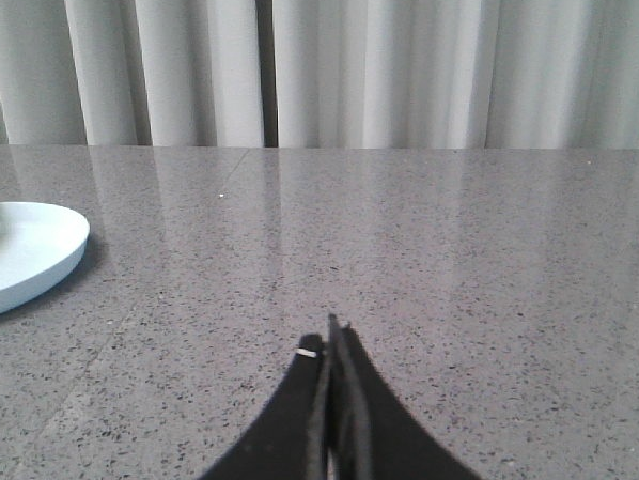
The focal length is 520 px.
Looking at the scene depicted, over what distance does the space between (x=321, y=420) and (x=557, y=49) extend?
0.682 metres

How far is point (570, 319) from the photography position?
0.311 m

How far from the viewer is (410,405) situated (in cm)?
24.4

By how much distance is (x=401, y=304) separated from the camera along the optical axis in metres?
0.327

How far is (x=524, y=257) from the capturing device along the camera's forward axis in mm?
389

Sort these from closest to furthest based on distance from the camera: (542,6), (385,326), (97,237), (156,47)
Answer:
1. (385,326)
2. (97,237)
3. (542,6)
4. (156,47)

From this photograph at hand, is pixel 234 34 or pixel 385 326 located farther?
pixel 234 34

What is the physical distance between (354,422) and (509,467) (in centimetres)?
16.3

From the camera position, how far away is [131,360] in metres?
0.277

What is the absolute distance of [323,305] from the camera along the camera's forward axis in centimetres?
32.6

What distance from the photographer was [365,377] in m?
0.091

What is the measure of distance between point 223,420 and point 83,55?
60.3 centimetres

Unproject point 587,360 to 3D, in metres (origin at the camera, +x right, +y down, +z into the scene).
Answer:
(0.138, 0.062, 0.275)

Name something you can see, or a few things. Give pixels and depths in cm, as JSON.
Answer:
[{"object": "plate", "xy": [31, 252], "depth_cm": 39.7}]

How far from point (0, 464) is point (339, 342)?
0.184 m

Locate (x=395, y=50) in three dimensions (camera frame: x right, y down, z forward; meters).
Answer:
(0.094, -0.233, 0.645)

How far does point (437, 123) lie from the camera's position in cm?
68.8

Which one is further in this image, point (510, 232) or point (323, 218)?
point (323, 218)
